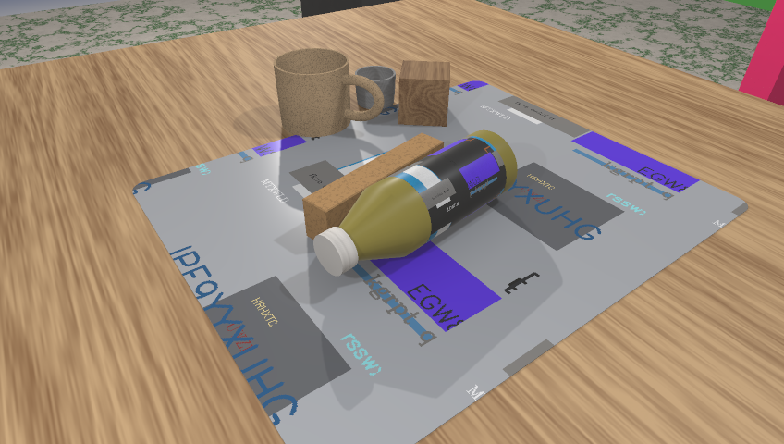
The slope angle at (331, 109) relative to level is 89 degrees.
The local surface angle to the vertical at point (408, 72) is 90 degrees.
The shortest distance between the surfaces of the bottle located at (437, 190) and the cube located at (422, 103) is 4 inches.
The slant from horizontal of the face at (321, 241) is 89 degrees.
